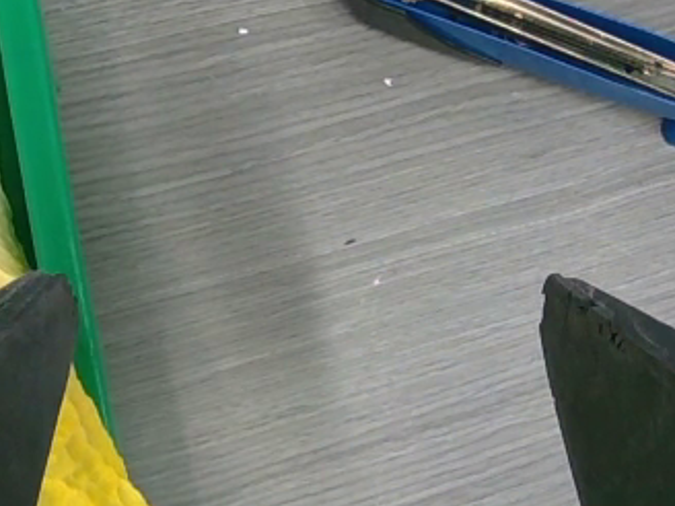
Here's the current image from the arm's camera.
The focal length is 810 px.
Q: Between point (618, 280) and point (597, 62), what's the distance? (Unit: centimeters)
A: Roughly 8.4 cm
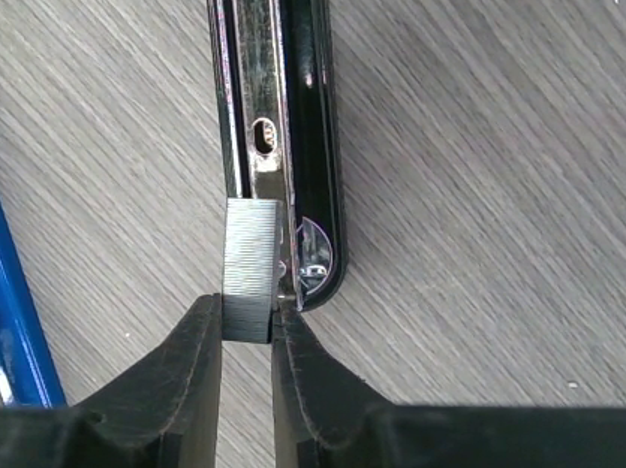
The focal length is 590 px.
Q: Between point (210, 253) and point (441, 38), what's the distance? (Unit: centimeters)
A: Roughly 9.7 cm
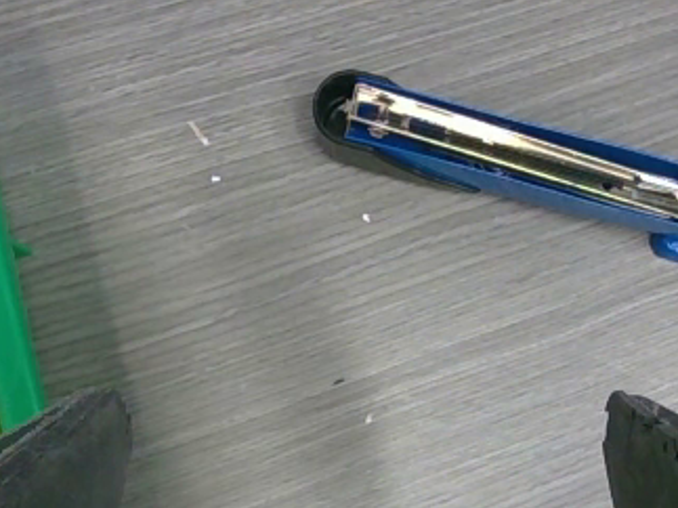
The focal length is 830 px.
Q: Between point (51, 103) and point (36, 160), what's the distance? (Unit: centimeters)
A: Roughly 2.1 cm
